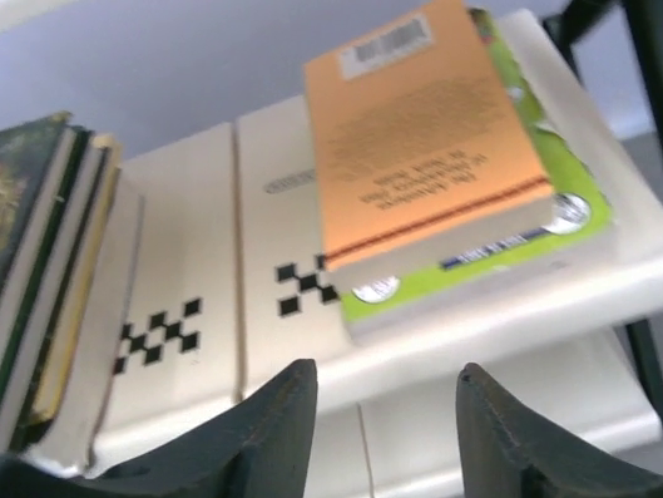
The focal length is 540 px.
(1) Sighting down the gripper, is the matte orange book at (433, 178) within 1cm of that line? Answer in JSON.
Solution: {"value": false}
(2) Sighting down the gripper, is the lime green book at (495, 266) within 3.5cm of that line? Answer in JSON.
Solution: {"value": false}
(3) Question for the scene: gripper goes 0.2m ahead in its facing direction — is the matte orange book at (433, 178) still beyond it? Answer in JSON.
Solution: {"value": false}
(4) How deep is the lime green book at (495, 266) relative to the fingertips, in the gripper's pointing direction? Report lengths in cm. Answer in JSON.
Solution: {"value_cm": 8.7}
